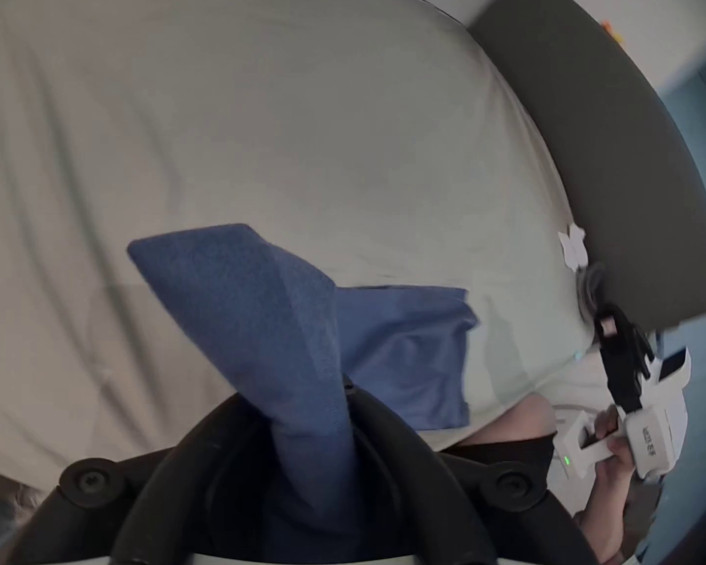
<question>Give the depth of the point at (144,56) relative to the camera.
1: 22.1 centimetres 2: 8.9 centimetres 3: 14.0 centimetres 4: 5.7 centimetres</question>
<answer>1</answer>
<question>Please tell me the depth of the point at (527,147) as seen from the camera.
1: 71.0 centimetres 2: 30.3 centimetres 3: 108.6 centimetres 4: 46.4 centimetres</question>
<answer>1</answer>
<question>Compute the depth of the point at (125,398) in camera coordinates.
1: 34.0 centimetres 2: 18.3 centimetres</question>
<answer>2</answer>
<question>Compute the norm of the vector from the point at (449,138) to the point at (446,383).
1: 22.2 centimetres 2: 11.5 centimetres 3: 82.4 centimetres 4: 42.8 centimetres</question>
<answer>4</answer>
